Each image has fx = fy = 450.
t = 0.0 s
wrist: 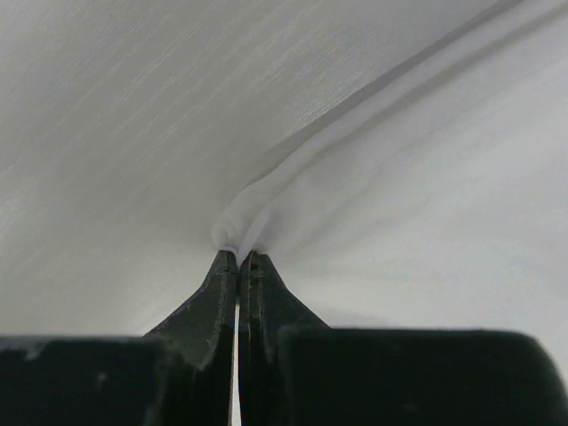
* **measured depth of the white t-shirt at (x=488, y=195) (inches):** 6.1
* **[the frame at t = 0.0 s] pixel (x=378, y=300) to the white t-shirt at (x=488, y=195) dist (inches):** 2.2
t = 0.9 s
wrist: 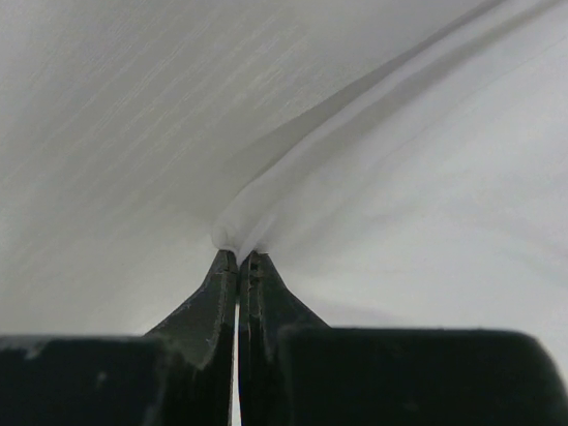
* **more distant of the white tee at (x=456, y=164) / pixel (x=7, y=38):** white tee at (x=456, y=164)
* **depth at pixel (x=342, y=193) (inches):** 6.2
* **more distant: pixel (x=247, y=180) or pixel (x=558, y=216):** pixel (x=558, y=216)
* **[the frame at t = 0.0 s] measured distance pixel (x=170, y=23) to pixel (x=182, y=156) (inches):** 1.5
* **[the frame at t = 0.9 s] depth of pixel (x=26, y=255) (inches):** 6.0
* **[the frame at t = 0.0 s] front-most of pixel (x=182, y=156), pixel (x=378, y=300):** pixel (x=182, y=156)
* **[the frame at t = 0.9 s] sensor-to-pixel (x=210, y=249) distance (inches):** 6.3
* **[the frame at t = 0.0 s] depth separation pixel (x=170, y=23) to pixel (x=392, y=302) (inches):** 2.4
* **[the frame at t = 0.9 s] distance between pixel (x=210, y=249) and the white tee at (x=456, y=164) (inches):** 3.6
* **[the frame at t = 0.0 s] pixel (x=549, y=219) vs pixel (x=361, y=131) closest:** pixel (x=361, y=131)
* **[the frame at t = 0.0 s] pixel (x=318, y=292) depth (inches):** 6.6
